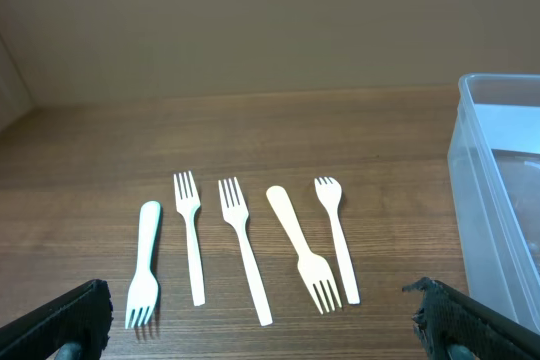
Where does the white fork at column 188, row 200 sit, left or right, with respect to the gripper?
left
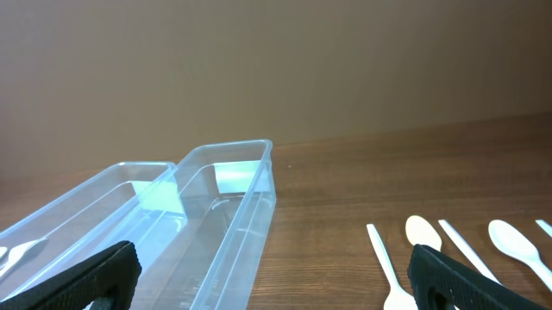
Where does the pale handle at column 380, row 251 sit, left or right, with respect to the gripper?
right
